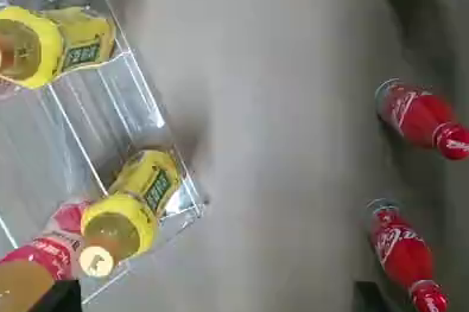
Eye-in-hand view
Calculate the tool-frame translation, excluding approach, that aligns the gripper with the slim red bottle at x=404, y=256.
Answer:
Right 6.5 inches / down 4.2 inches.
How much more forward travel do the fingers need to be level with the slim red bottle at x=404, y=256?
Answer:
Around 11.8 inches.
